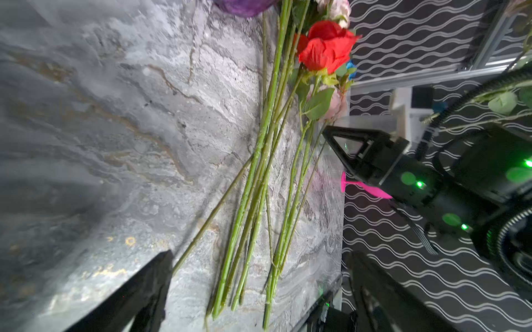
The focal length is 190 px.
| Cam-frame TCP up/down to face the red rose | up |
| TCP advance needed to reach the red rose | 0.19 m |
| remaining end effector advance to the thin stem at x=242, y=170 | 0.10 m |
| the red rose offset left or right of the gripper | 0.08 m right |
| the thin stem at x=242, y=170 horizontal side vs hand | left |
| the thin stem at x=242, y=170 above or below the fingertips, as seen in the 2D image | above |
